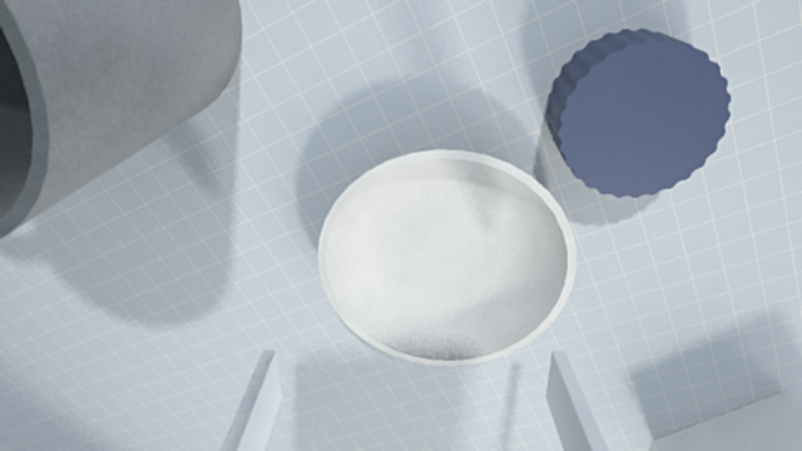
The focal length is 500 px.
[INFO] the bowl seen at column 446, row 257/the cap closer to jaws: The bowl
[INFO] TCP advance needed to reach pixel column 701, row 29: 3.5 centimetres
[INFO] the mug left/right of gripper: Left
[INFO] pixel column 108, row 268 forward separation from the fingertips along the tool axis: 5.9 centimetres
[INFO] pixel column 277, row 217 left-right relation to gripper: Left
[INFO] wrist cam up-down from the tool axis to the mug: Up: 9.9 centimetres
